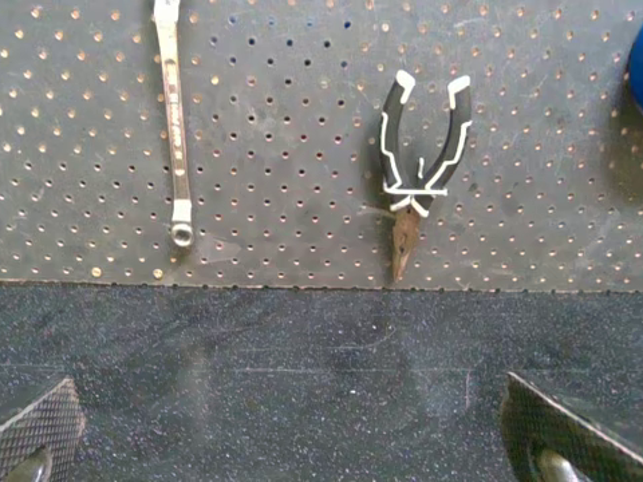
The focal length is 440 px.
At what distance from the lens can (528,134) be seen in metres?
0.343

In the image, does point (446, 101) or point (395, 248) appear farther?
point (395, 248)

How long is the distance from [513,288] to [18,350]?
404 mm

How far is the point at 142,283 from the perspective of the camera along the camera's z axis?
0.360 meters

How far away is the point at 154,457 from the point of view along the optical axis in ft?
0.766

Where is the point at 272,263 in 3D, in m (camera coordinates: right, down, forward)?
(-0.042, 0.019, 0.366)

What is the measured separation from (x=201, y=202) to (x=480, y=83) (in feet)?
0.733

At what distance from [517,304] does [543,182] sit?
0.345 ft

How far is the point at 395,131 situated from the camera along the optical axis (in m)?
0.311

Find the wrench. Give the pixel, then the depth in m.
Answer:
[170, 122], 0.298 m

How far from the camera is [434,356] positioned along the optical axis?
325 mm

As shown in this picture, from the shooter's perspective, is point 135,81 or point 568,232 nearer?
point 135,81

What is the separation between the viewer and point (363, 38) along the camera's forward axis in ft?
0.980

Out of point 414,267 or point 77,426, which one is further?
point 414,267

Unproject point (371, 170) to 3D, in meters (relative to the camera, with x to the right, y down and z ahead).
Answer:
(0.038, -0.054, 0.341)

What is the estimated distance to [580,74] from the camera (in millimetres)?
328

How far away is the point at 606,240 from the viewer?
0.392 metres

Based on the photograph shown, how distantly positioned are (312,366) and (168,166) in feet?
0.599
